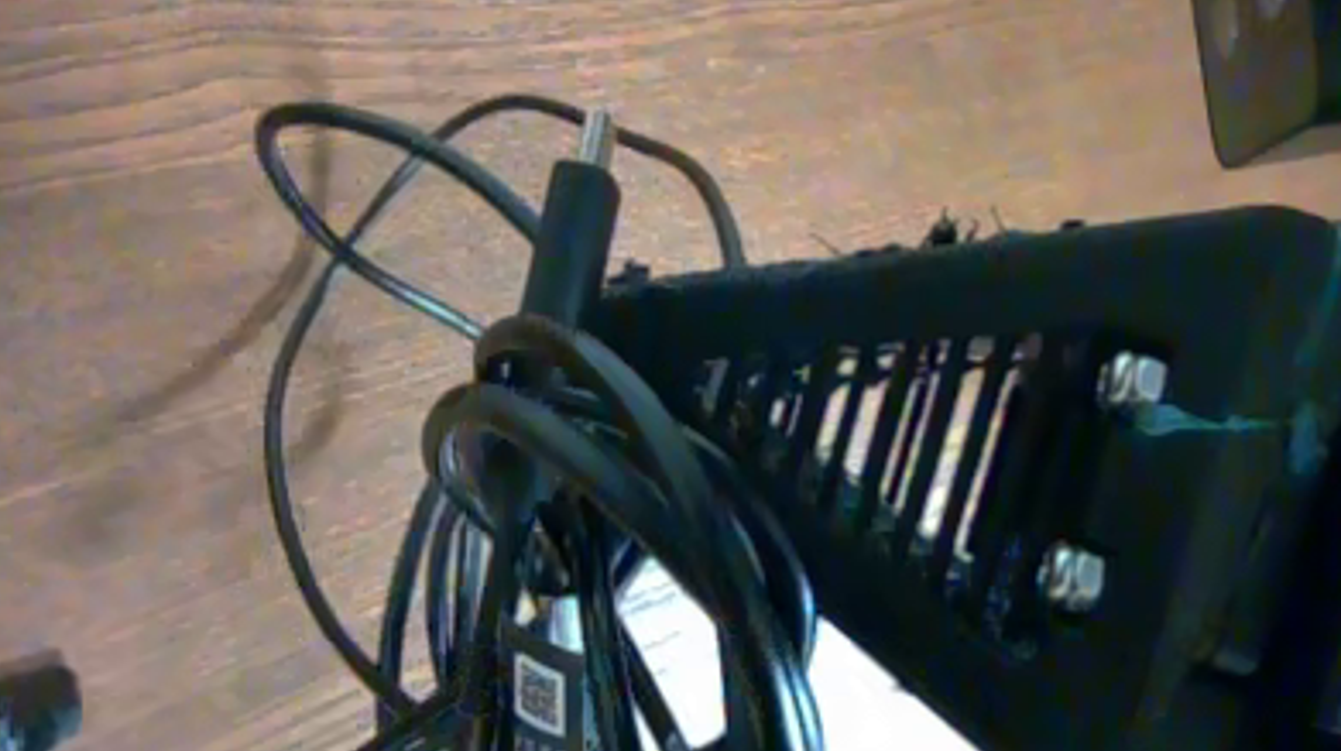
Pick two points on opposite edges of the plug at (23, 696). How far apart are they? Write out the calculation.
Real size ≈ 1.8 cm
Opposite edges: (13, 667), (41, 748)
Apparent size = √((41 - 13)² + (748 - 667)²) = 86 px
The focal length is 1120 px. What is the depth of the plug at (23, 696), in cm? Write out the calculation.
Distance = focal length × real size / apparent size = 1120 × 1.8 / 86 = 23.4 cm
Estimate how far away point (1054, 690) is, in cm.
11.0
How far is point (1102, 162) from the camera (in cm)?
46.9
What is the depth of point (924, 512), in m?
0.12
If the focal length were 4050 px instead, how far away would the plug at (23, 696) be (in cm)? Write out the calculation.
Distance = focal length × real size / apparent size = 4050 × 1.8 / 86 = 84.8 cm
